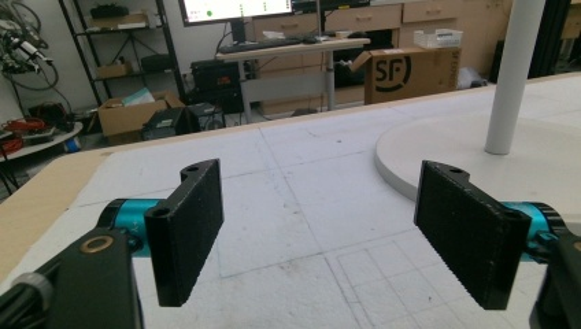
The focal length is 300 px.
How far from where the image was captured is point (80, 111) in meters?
2.642

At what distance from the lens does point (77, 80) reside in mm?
2658

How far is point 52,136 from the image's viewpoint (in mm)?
2077

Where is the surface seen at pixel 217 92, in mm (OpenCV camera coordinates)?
(-650, -638, 2627)

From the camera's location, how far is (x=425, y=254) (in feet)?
0.624

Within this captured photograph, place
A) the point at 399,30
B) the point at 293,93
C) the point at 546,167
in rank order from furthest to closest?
the point at 399,30
the point at 293,93
the point at 546,167

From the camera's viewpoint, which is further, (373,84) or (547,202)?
(373,84)

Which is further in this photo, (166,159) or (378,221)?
(166,159)

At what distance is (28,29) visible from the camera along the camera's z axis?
7.477ft

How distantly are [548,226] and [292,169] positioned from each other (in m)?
0.250

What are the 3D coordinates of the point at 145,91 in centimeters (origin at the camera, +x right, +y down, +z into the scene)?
(-120.2, -61.1, 245.7)

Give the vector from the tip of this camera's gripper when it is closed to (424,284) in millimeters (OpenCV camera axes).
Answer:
(67, 61, 56)

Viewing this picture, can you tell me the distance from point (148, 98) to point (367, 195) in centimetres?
249.0

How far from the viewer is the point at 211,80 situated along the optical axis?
2.636 meters

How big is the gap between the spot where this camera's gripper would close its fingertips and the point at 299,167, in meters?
0.202

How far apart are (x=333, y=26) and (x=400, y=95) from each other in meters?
1.048

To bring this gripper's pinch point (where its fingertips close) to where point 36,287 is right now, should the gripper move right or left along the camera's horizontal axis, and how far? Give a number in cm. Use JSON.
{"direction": "left", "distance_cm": 5.6}

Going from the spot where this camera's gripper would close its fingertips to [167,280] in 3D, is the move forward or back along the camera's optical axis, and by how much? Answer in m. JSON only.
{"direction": "back", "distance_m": 0.044}

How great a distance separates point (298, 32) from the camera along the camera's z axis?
216.3cm

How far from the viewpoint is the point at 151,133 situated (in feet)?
4.621

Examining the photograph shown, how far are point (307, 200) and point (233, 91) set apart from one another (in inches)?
100.03

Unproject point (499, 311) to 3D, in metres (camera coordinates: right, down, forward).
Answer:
(0.106, 0.075, 0.149)

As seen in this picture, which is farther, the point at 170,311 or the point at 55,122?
the point at 55,122

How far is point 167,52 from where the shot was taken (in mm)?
2766

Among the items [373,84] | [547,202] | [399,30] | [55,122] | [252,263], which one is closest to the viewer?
[252,263]

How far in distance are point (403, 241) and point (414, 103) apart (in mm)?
372

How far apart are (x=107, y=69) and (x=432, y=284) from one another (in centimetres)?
298.7
